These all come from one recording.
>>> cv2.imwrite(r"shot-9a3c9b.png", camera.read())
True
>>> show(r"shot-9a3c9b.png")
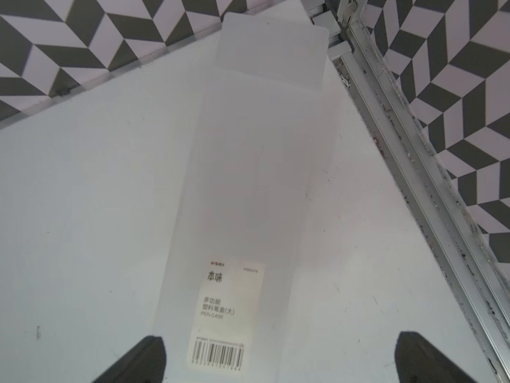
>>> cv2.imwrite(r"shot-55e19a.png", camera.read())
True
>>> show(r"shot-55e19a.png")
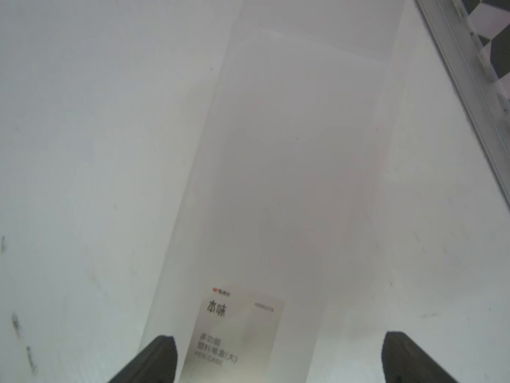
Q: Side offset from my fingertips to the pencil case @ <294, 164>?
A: Right: 0.014m.
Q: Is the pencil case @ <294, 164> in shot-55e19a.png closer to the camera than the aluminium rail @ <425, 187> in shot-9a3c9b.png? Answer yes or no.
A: Yes.
